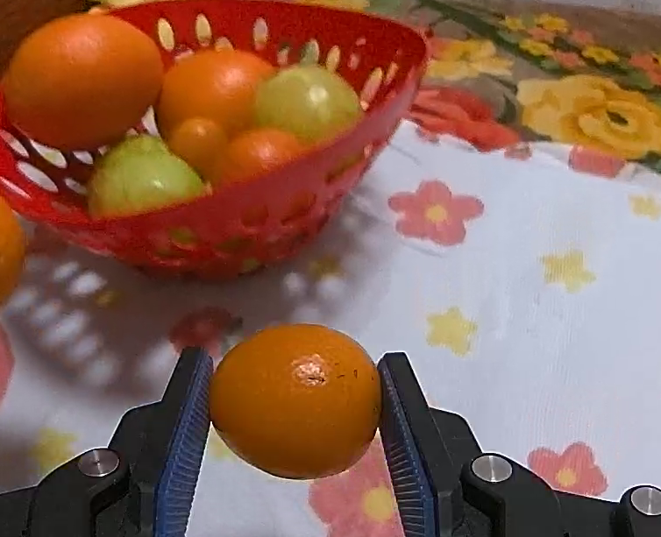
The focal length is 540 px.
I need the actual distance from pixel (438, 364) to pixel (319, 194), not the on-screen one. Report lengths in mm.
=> Roughly 94mm.
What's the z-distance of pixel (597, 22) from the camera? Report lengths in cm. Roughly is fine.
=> Maybe 109cm.
